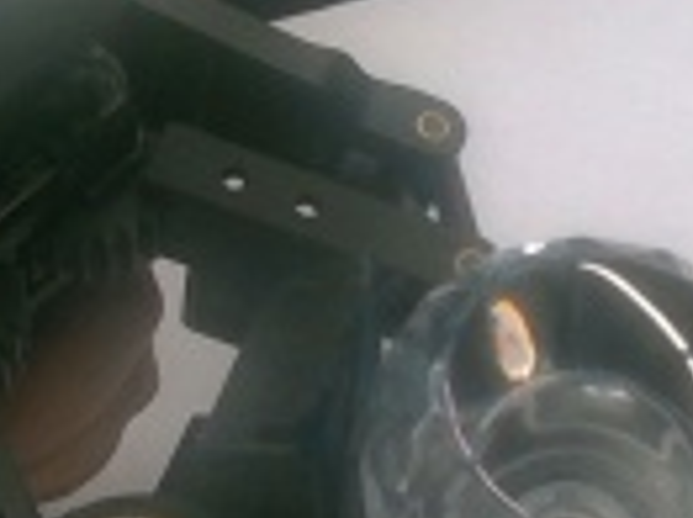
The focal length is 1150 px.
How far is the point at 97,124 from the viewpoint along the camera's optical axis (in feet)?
0.47

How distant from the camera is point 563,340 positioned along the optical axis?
0.09m

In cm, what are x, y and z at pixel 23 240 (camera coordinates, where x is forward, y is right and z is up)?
(14.3, -3.8, 0.2)

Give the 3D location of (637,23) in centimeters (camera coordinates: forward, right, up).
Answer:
(44.4, 11.4, 9.2)

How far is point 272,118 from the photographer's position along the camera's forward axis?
0.16m

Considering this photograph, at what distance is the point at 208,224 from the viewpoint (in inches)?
6.07

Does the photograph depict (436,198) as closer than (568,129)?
Yes

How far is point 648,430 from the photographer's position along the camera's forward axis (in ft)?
0.28

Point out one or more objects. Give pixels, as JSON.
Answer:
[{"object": "glass ball", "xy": [589, 457]}]

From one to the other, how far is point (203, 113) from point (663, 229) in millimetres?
210

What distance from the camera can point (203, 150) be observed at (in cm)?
15.2

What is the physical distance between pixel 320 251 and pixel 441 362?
0.220ft

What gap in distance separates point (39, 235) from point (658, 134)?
0.28 metres

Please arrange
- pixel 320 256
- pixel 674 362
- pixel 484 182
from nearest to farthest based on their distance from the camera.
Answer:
pixel 674 362 < pixel 320 256 < pixel 484 182

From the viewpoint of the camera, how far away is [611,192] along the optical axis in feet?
1.17

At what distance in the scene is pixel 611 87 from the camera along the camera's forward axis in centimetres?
40.8
